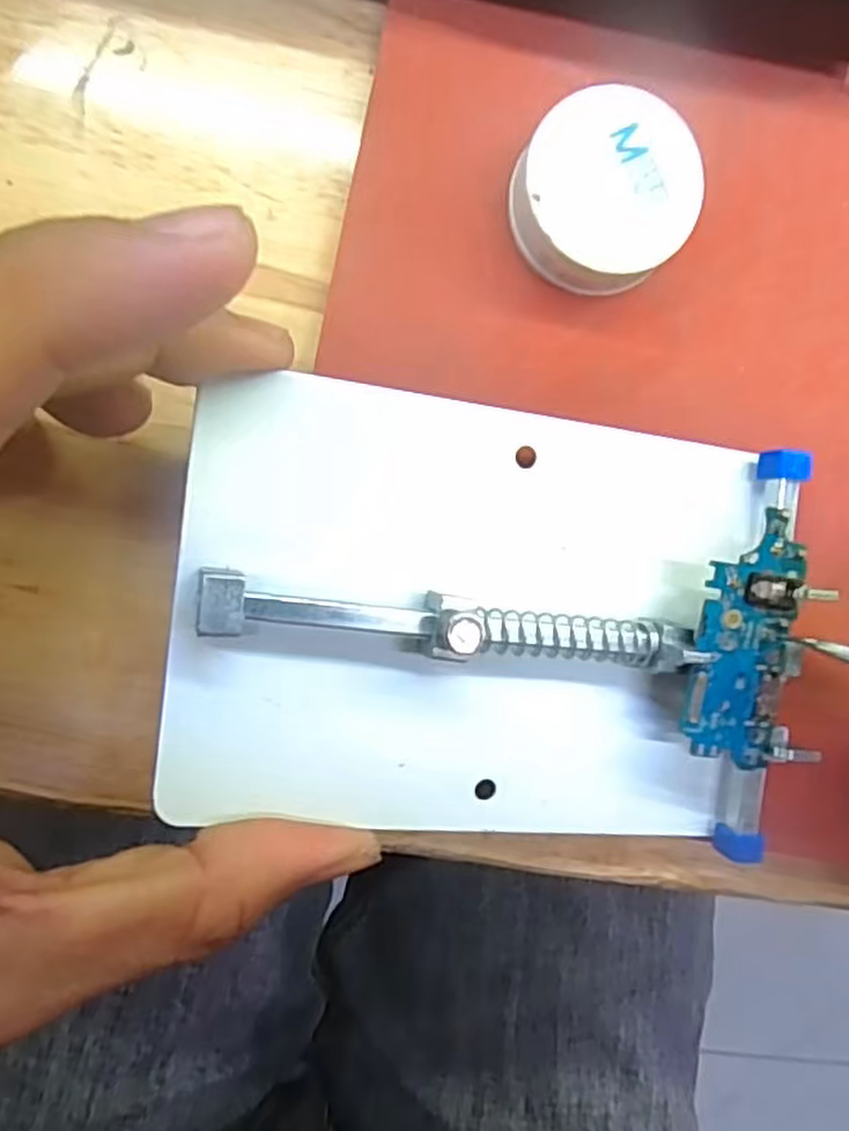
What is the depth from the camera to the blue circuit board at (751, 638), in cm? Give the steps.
Edges: (768, 509), (723, 757)
Physical size across the view ≈ 4.7 cm
Size in pixels = √((768 - 723)² + (757 - 509)²) = 252 px
Focal length ≈ 780 px
Distance from the camera = focal length · physical size / size in pixels = 780 · 4.7 / 252 = 14.5 cm
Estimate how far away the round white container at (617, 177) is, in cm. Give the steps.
Edges: (606, 83), (606, 296)
Physical size across the view ≈ 4.1 cm
Size in pixels = 296 - 83 = 213 px
Distance from the camera = focal length · physical size / size in pixels = 780 · 4.1 / 213 = 15.0 cm
